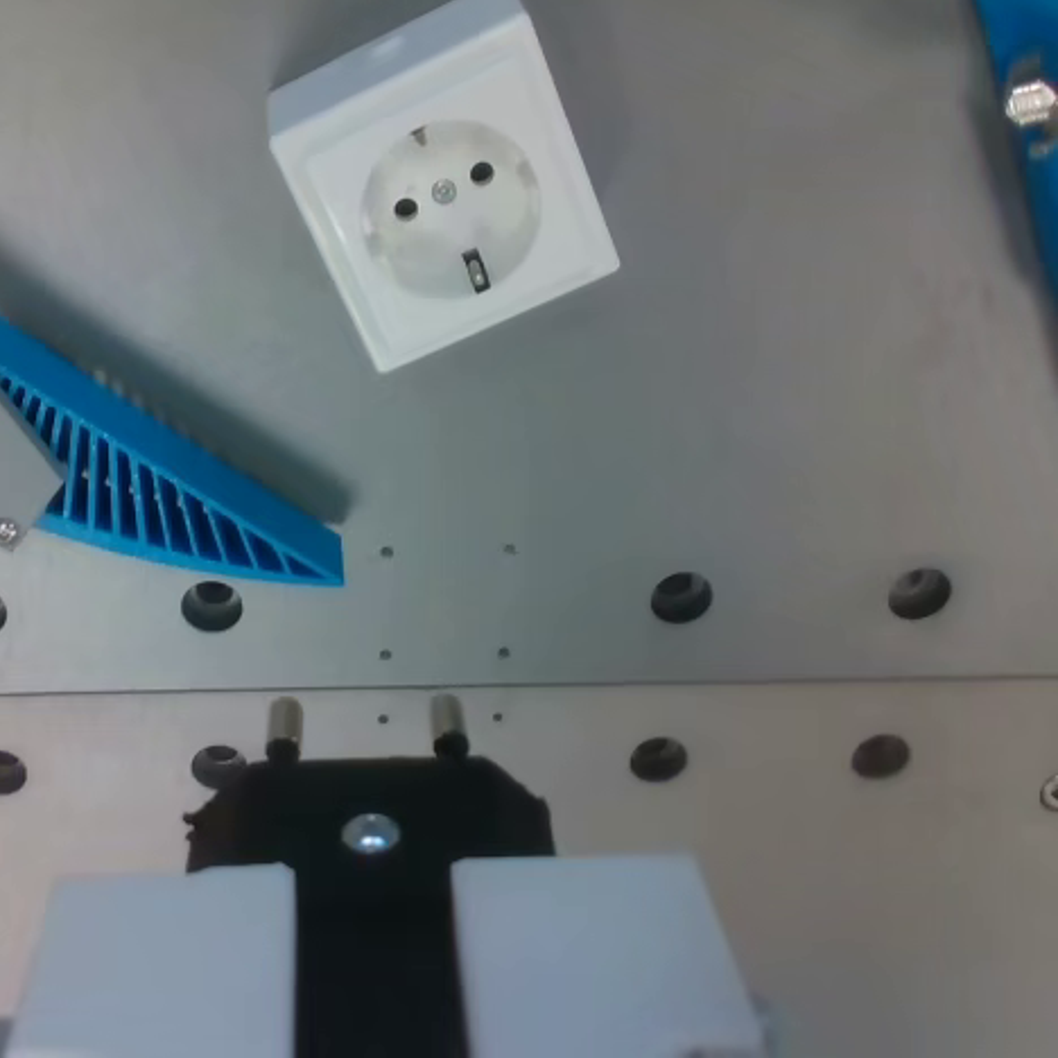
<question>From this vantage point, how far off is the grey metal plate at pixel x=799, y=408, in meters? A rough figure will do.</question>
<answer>Maybe 0.38 meters.</answer>
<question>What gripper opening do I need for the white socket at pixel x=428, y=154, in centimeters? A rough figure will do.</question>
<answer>Roughly 6 centimeters.</answer>
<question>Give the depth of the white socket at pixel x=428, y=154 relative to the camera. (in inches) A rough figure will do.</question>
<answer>It's about 12 inches away.</answer>
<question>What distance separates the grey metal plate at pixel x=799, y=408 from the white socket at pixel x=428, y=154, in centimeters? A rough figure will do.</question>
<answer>They're about 14 centimeters apart.</answer>
